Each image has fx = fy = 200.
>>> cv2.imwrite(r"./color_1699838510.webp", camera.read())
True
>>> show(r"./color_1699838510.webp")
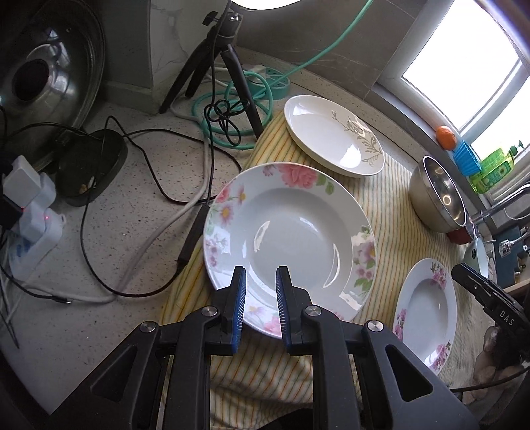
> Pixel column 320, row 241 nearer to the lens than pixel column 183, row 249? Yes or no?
no
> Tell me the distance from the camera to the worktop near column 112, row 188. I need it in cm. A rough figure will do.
22
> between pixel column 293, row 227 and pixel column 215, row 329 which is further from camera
pixel column 293, row 227
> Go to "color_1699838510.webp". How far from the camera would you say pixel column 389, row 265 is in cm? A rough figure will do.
23
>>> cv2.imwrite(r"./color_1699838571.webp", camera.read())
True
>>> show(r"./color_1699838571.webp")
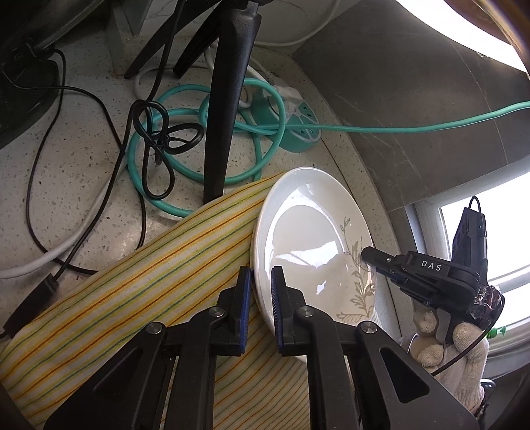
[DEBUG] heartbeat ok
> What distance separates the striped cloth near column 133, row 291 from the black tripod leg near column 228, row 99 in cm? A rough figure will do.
12
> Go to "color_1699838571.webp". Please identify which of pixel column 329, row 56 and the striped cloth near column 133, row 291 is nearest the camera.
striped cloth near column 133, row 291
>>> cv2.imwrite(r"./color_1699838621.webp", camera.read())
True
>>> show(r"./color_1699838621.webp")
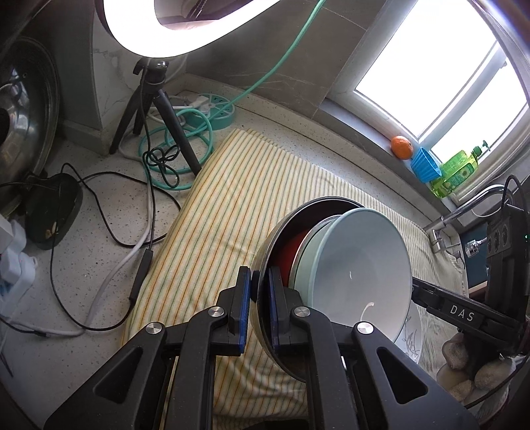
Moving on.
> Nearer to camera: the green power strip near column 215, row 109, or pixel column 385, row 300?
pixel column 385, row 300
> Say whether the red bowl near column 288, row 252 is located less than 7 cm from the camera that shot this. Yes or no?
no
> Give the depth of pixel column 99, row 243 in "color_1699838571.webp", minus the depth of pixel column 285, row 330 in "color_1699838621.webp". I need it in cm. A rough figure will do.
4
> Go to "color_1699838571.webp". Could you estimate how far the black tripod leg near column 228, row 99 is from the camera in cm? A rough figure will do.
10
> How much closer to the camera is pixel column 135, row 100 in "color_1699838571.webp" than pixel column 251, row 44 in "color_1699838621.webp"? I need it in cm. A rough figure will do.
17
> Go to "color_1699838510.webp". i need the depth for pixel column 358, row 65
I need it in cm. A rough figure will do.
32
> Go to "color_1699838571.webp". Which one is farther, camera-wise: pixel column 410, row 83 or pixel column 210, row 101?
pixel column 410, row 83
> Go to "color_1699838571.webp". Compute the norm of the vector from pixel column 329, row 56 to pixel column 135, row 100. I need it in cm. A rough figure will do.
32
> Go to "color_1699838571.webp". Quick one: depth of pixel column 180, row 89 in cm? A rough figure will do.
18
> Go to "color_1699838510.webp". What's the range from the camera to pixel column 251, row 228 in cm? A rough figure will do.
20
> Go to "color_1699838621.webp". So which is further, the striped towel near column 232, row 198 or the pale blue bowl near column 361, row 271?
striped towel
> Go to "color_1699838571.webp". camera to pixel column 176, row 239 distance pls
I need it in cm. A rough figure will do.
12
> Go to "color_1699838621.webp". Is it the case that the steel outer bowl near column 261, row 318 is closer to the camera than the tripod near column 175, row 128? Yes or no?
yes
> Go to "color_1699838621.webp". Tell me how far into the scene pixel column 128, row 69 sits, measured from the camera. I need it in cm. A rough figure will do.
22
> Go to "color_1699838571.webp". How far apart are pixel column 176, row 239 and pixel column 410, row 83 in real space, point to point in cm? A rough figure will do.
37
